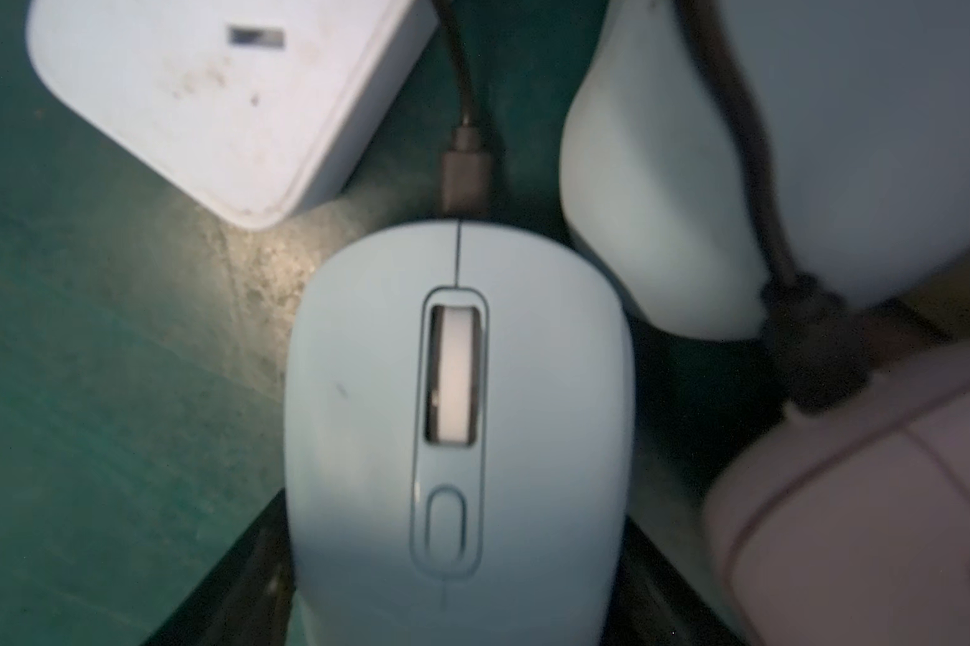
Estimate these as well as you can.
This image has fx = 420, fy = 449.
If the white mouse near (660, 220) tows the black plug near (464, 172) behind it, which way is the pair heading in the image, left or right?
Right
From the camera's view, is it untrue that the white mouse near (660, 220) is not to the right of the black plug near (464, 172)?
Yes
